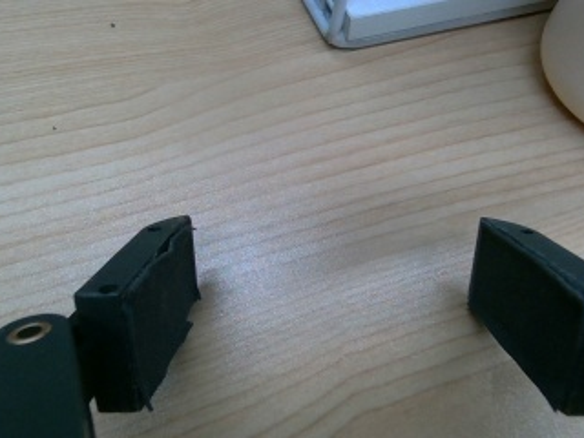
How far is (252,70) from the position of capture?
148 mm

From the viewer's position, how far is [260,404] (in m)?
0.093

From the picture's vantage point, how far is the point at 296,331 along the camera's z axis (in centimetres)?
10.1

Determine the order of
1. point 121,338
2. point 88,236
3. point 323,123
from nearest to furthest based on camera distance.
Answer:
point 121,338, point 88,236, point 323,123

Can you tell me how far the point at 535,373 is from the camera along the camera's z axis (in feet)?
0.238

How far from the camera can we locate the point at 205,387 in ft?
0.311

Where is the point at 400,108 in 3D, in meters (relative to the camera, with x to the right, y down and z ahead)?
(0.038, -0.039, 0.138)

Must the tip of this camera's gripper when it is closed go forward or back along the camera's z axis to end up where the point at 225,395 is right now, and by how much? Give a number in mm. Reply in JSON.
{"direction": "back", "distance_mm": 20}

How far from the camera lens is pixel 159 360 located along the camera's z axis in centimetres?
7.2

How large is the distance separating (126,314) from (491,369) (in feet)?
0.281

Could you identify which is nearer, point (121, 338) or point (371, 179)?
point (121, 338)

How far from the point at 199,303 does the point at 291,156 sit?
0.178ft

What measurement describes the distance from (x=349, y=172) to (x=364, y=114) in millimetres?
26

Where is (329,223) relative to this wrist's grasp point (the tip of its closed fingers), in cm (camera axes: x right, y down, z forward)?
(0.1, -0.6, 0.3)

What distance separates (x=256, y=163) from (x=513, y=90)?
98 mm

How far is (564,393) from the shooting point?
0.218 ft

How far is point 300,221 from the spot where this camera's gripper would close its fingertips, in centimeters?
1.1

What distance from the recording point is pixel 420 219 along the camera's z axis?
117 millimetres

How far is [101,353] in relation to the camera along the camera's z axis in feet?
0.208

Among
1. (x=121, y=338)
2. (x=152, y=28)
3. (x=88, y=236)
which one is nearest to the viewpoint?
(x=121, y=338)

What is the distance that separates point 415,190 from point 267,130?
52 mm

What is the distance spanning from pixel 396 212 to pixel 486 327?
1.54 inches

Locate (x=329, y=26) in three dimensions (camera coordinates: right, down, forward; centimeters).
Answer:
(1.4, -7.2, 14.7)

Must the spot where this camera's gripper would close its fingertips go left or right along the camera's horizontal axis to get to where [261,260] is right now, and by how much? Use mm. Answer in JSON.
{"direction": "left", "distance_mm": 19}

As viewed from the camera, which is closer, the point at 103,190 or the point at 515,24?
the point at 103,190

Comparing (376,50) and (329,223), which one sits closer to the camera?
(329,223)

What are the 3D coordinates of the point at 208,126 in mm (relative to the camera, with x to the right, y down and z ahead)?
(-28, -31, 134)
